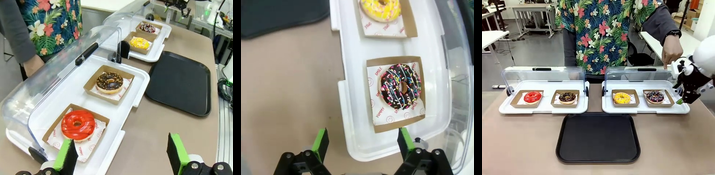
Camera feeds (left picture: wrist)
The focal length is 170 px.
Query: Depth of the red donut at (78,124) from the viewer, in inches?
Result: 18.0 inches
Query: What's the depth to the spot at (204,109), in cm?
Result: 56.6 centimeters
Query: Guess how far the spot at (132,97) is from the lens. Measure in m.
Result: 0.571 meters
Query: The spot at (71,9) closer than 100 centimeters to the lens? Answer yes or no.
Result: Yes
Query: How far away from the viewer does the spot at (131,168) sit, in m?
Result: 0.401 meters
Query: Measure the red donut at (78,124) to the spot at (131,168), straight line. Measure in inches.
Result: 7.4 inches
